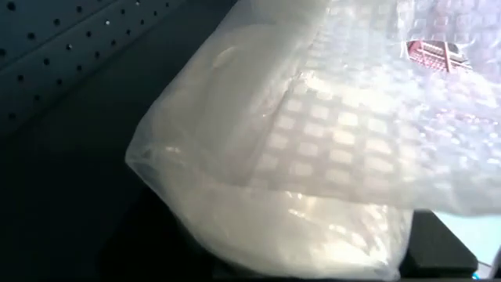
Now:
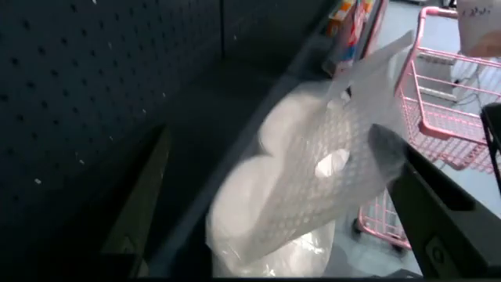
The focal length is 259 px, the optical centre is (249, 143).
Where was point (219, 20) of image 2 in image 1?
out of view
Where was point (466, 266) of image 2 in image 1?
on the gripper
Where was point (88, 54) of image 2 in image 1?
out of view
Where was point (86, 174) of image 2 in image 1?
[41, 114]
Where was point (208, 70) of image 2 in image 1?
out of view
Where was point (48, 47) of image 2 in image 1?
out of view
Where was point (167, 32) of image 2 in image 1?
out of view
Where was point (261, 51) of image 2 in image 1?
out of view
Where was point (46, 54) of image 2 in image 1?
out of view
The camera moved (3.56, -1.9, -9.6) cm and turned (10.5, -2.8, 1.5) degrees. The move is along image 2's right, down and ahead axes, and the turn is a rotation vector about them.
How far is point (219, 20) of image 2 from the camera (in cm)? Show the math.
Same point in image 1: out of view, so can't triangulate
Depth by eye ≈ 54.0 cm
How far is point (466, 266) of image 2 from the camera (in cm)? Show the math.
Same point in image 1: it moves with the camera, so can't triangulate
Depth by eye ≈ 6.9 cm
